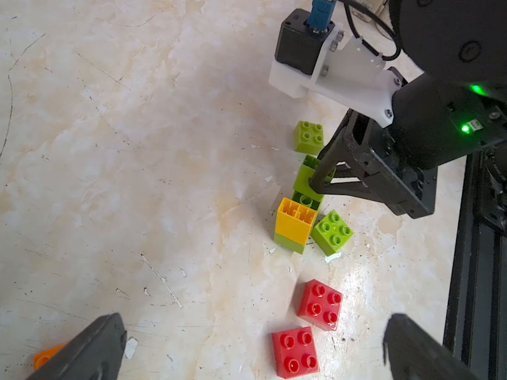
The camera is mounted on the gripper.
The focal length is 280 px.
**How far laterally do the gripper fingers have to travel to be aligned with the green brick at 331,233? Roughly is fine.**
9 cm to the right

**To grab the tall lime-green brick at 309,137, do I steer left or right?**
right

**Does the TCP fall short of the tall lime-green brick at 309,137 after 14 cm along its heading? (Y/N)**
Y

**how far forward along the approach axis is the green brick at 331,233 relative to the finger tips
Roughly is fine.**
17 cm

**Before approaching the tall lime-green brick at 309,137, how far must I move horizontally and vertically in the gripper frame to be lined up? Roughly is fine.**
7 cm to the right and 3 cm down

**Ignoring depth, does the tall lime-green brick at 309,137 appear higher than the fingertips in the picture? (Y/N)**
Y

